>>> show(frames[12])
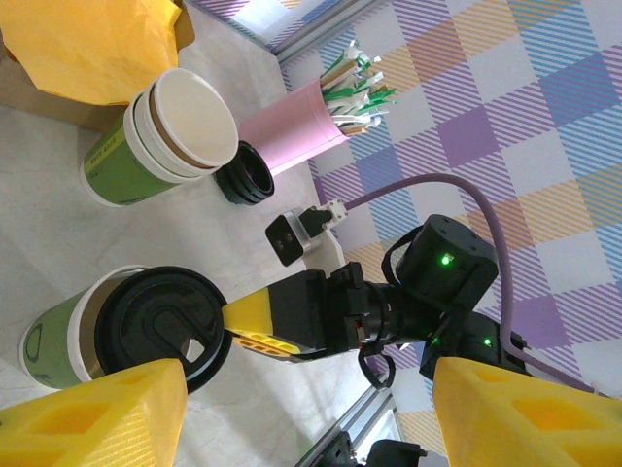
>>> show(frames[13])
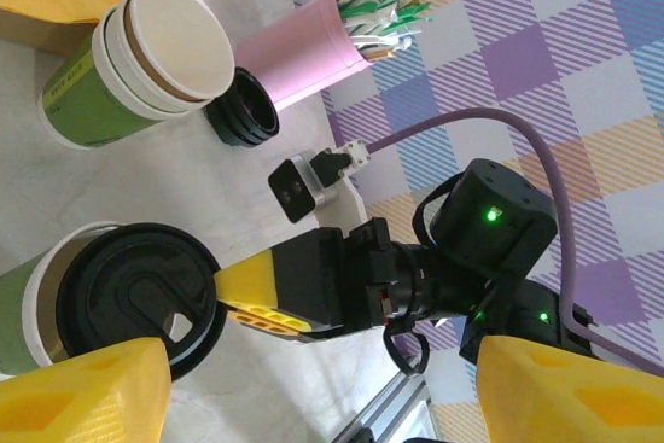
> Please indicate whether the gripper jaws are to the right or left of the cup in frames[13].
right
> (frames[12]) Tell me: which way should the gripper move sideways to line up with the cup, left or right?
left
